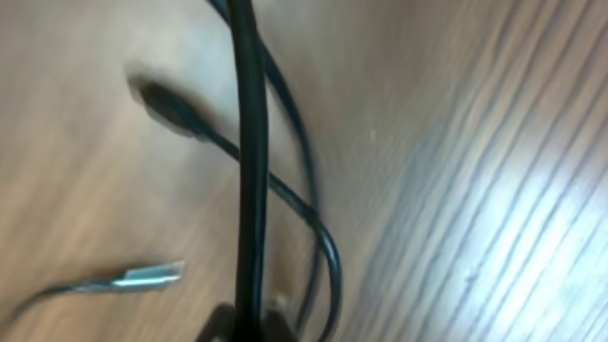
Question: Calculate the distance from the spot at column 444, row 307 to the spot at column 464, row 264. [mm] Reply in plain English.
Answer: Between the spot at column 444, row 307 and the spot at column 464, row 264, the distance is 24 mm.

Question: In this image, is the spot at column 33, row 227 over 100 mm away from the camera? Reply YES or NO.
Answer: YES

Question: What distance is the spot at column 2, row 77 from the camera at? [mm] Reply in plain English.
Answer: Relative to the camera, the spot at column 2, row 77 sits at a depth of 221 mm.

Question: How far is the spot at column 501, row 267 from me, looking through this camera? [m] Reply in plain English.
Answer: The camera is separated from the spot at column 501, row 267 by 0.244 m.

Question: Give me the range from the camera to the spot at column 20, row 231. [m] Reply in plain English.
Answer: The distance from the camera to the spot at column 20, row 231 is 0.233 m.

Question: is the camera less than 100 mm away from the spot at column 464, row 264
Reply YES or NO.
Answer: NO

